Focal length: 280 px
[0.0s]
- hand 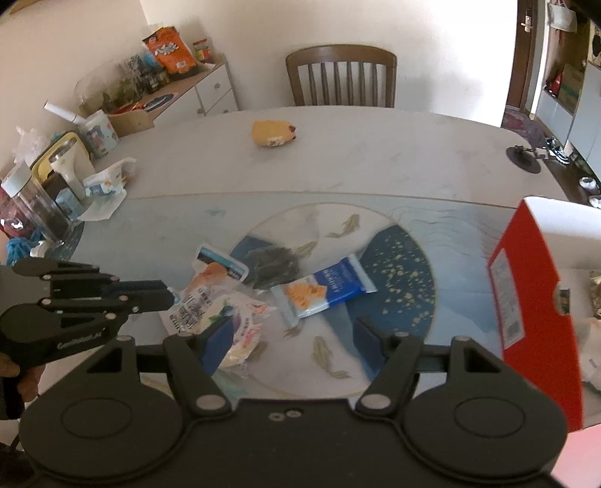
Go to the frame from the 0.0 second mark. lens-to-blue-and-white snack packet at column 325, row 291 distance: 258 mm.
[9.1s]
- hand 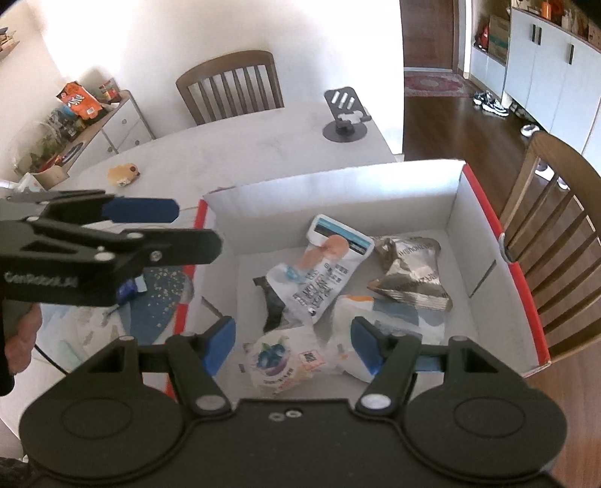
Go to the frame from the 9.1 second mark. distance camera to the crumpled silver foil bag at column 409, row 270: 256 mm.
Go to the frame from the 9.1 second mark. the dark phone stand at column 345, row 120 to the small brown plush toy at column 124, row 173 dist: 444 mm.
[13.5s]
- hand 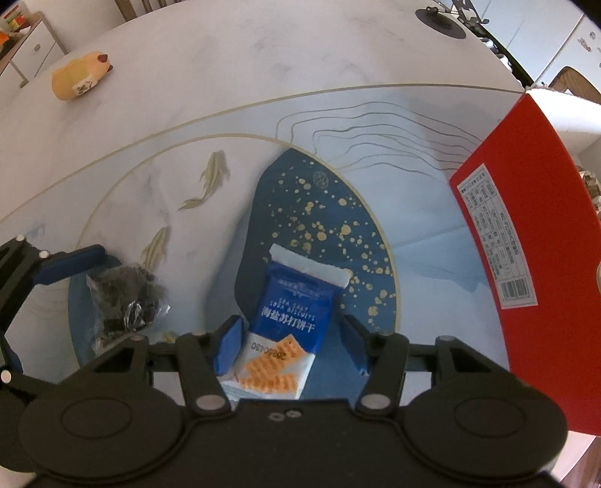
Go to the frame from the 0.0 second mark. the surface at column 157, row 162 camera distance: 389 mm.
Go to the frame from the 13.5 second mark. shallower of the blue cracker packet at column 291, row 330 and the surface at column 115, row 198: The blue cracker packet at column 291, row 330.
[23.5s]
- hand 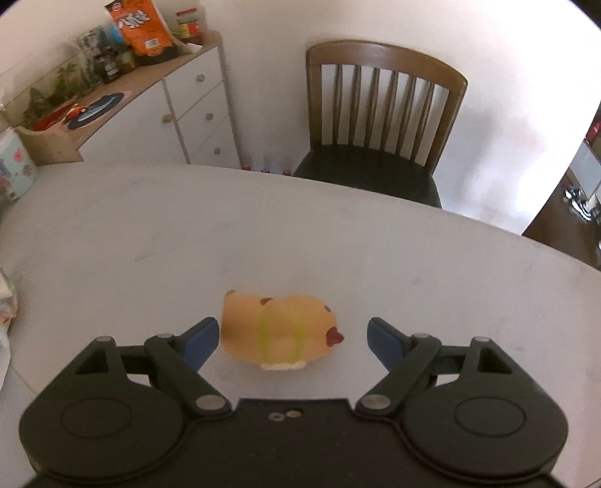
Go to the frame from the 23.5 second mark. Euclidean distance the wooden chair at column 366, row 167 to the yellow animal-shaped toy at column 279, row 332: 695 mm.
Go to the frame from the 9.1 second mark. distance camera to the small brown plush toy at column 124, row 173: 470 mm.
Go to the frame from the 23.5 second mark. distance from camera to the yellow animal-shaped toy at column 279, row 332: 142 mm.
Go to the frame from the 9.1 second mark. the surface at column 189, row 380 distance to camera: 63 mm.
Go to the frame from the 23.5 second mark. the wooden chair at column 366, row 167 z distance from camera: 741 mm.
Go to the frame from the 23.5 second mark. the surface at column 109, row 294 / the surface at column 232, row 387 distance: 136 mm.
